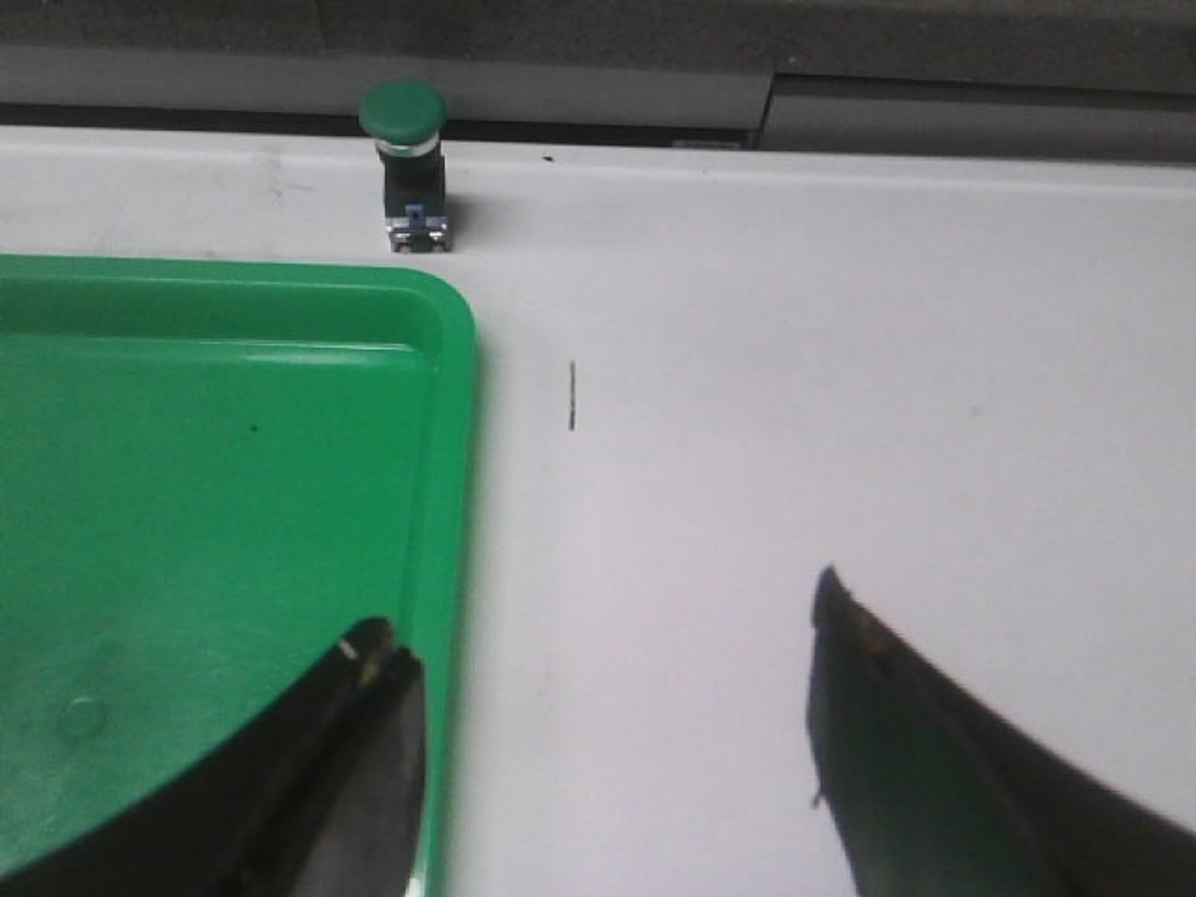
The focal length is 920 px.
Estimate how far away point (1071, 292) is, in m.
0.47
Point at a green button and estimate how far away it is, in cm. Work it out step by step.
Location: (406, 161)
Opposite edges: (401, 81), (406, 247)
Size in the image = sqrt((406 - 401)**2 + (247 - 81)**2) = 166 px
Actual size ~ 7.7 cm
Distance from the camera = focal length * actual size / size in the image = 920 * 7.7 / 166 = 42.7 cm
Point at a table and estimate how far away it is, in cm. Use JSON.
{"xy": [841, 374], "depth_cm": 43.5}
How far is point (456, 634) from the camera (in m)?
0.35
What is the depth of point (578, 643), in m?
0.35
